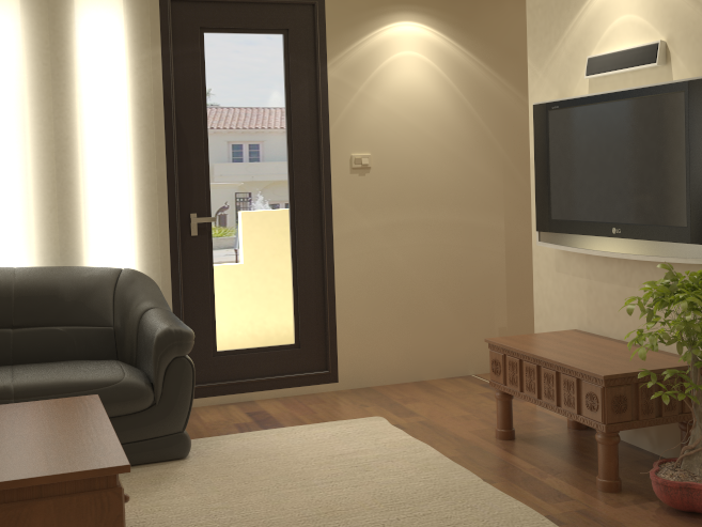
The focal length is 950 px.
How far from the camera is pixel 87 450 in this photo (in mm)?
3079

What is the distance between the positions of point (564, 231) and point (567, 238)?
4cm

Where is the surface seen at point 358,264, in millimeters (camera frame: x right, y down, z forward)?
(47, 5, 5938)

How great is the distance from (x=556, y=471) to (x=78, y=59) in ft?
11.0

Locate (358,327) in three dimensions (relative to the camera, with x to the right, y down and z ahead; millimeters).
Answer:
(47, 400, 5970)

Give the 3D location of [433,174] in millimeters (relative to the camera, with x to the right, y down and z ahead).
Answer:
(529, -571, 6071)

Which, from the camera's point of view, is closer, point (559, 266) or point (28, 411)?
point (28, 411)

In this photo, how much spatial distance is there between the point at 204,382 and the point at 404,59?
2348mm

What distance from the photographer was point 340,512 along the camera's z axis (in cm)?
380

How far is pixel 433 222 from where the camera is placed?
610 centimetres

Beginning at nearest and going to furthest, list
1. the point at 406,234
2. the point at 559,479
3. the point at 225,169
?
the point at 559,479
the point at 225,169
the point at 406,234

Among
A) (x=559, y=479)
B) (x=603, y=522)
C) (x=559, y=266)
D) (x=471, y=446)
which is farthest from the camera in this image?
(x=559, y=266)

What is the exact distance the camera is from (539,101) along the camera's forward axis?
5.15 m

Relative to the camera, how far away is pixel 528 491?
13.1 ft

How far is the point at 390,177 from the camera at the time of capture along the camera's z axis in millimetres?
5970

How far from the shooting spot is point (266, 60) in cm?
569

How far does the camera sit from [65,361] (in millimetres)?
4759

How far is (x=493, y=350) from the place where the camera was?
4.74 meters

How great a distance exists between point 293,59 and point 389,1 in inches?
28.9

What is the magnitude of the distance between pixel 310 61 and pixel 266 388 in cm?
201

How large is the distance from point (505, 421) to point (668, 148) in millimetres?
1581

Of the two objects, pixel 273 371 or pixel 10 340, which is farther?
pixel 273 371

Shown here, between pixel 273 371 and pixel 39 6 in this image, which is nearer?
pixel 39 6
